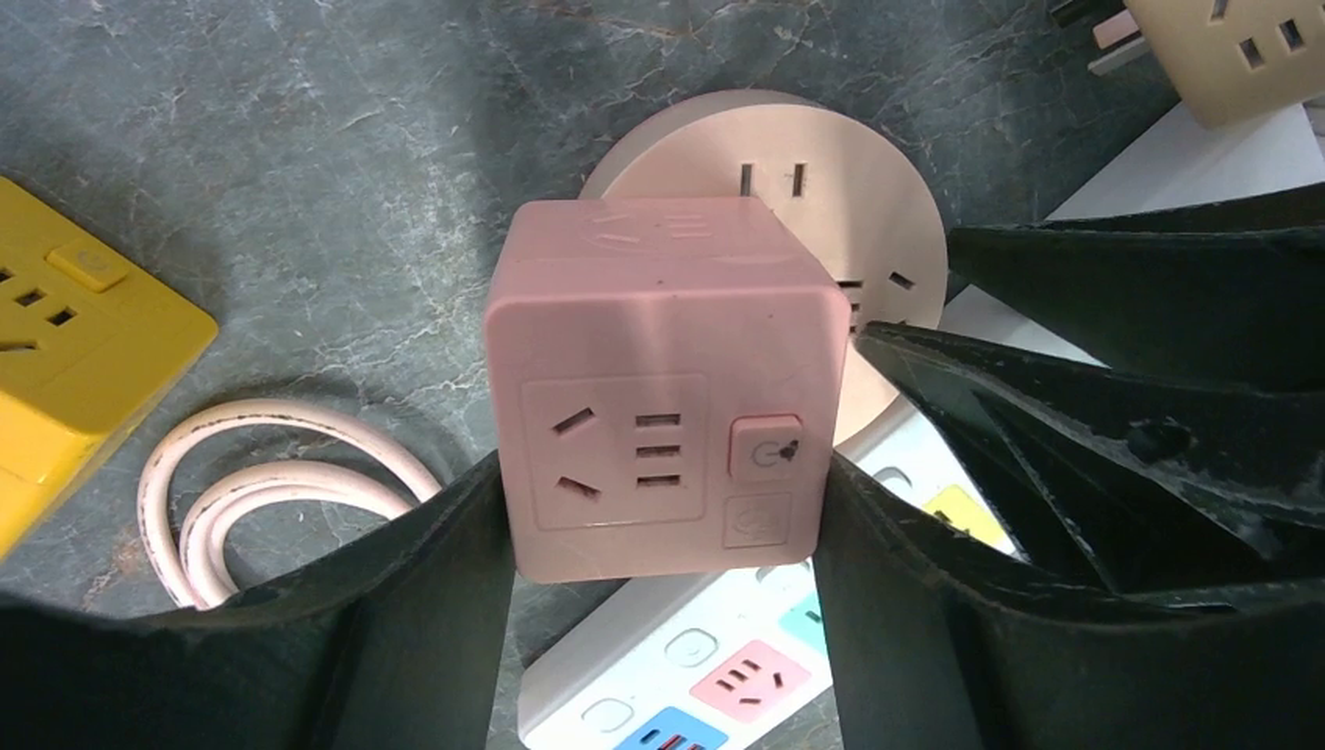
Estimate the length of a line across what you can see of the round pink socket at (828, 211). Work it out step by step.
Real size ≈ 8.5 cm
Endpoints: (643, 123), (945, 267)
Apparent size = √((945 - 643)² + (267 - 123)²) = 335 px
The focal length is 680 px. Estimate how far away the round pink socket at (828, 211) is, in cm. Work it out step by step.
Depth = focal length · real size / apparent size = 680 · 8.5 / 335 = 17.3 cm
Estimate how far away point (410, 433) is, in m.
0.207
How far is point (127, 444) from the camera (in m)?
0.196
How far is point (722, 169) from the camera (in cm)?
15.5
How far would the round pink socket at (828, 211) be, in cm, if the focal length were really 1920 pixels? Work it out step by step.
Depth = focal length · real size / apparent size = 1920 · 8.5 / 335 = 48.7 cm
